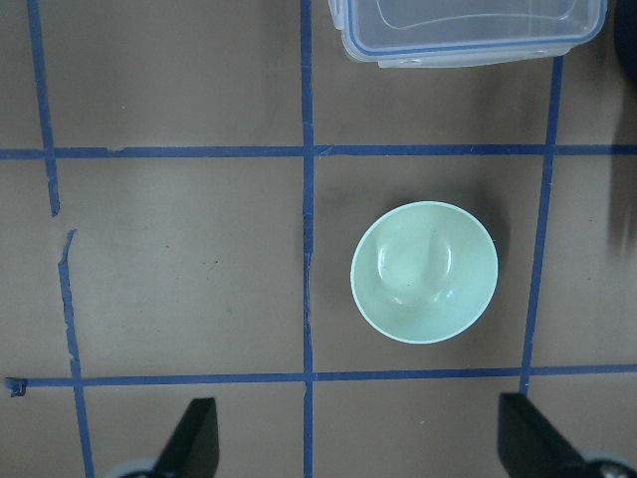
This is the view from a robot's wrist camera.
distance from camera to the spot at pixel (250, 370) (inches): 19.6
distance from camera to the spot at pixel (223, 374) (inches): 19.6
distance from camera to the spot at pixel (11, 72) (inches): 16.7
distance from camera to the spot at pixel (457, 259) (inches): 18.2
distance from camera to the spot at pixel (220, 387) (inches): 19.7
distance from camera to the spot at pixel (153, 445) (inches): 20.3
